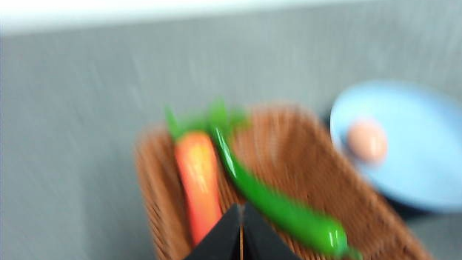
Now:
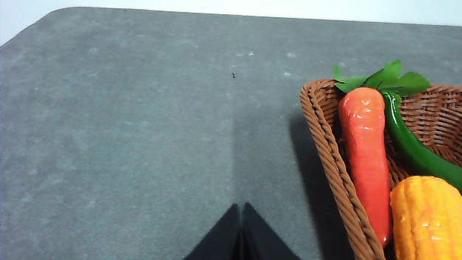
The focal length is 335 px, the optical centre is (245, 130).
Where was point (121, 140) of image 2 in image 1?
out of view
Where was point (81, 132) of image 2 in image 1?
out of view
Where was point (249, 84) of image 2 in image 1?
[97, 123]
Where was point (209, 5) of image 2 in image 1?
[44, 20]
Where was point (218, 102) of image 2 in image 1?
[63, 157]
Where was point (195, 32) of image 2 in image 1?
[32, 59]
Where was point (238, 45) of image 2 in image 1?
[84, 70]
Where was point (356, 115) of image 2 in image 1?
[187, 169]
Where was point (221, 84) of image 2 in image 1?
[65, 131]
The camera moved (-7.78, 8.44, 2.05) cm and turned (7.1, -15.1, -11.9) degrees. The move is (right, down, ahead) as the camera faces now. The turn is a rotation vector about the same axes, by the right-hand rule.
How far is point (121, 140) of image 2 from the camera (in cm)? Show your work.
Match in image 1: out of view, so can't triangulate
Depth by eye ≈ 34.0 cm
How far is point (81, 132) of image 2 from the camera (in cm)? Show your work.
Match in image 1: out of view, so can't triangulate
Depth by eye ≈ 34.6 cm
